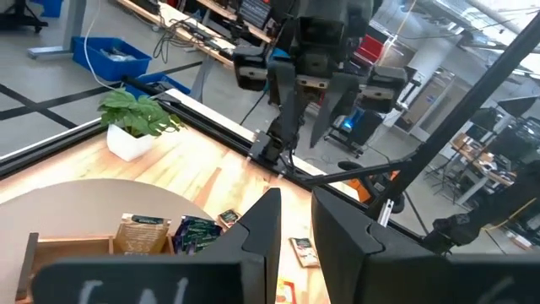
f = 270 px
[request] gap between jaw tips and the brown sachet at (141, 235)?
[a] 0.339 metres [b] 0.150 metres [c] 0.225 metres [d] 0.510 metres
[reply] a
